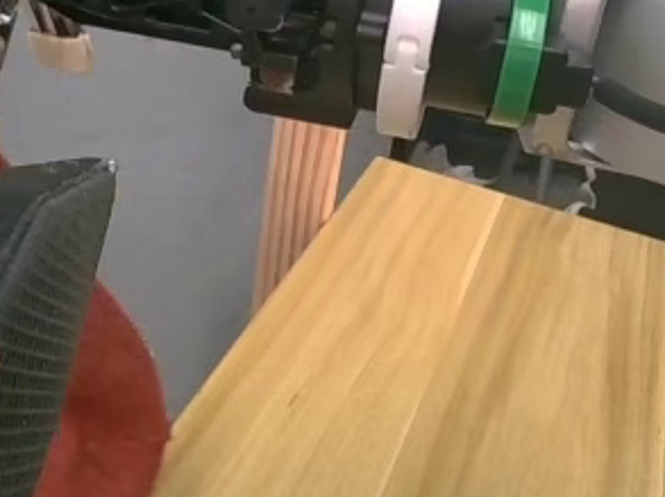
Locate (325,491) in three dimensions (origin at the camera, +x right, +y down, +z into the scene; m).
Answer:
(-0.003, 0.100, 0.382)

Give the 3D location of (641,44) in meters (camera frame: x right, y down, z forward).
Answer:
(0.066, -0.044, 0.188)

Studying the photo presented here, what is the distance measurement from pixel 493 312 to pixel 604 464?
10.8 cm

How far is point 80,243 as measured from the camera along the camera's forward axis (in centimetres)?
9.1

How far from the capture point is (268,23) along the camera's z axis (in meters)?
0.18

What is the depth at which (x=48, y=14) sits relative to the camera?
217mm

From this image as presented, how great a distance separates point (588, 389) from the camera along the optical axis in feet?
1.50

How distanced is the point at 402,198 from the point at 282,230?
0.08 metres

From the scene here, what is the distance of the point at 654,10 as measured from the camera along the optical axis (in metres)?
0.18

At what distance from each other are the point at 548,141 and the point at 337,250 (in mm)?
317

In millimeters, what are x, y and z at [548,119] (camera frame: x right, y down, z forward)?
(48, -30, 201)

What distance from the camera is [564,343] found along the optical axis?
19.05 inches

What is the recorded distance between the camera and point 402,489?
0.39m

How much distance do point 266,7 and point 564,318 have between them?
0.37 metres

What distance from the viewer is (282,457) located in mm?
393

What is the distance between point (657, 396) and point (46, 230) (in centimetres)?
43.4

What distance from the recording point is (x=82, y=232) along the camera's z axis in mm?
91

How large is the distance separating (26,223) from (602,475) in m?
0.38
